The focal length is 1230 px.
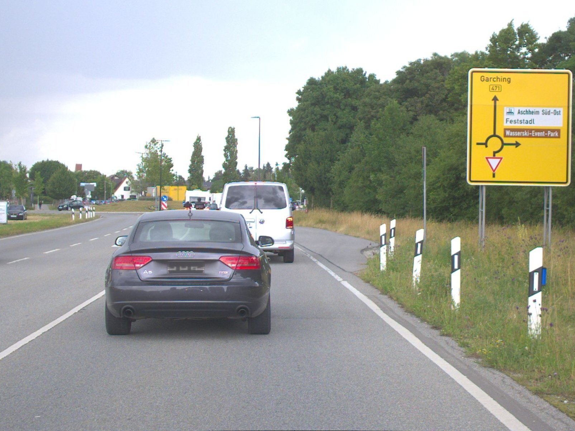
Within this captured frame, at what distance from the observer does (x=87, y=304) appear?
17996 millimetres

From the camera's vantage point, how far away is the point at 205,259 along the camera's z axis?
1271 cm

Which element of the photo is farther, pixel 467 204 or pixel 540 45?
pixel 540 45

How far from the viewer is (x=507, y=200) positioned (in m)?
56.3

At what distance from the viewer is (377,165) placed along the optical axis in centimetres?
7771

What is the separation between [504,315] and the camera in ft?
51.0

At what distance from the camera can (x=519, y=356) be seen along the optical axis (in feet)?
35.8

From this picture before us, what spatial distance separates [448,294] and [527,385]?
7.79 m

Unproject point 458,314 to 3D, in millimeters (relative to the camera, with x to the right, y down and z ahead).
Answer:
(2132, 1218, 15311)

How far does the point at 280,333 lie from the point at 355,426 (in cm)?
564

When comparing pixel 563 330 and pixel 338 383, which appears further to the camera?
pixel 563 330

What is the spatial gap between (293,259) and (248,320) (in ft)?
57.4

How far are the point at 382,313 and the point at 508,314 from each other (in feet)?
6.31

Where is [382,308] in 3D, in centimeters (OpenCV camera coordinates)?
(134, 131, 1741)

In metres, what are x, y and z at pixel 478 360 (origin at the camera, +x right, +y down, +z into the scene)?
(1.81, 1.37, 11.71)

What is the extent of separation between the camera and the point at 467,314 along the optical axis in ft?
49.3

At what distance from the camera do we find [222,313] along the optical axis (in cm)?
1266

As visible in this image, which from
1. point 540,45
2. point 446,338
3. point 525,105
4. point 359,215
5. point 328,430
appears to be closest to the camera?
point 328,430

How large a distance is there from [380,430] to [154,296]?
198 inches

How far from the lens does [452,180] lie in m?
61.2

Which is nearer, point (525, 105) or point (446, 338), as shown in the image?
point (446, 338)

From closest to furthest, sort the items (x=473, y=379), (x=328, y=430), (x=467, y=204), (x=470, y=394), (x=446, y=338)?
1. (x=328, y=430)
2. (x=470, y=394)
3. (x=473, y=379)
4. (x=446, y=338)
5. (x=467, y=204)

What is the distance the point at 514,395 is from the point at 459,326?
487cm
